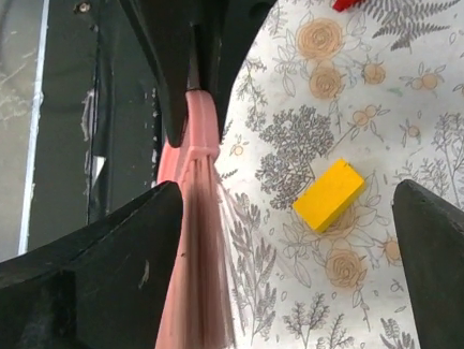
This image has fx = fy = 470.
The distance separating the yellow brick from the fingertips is 18.5 cm.
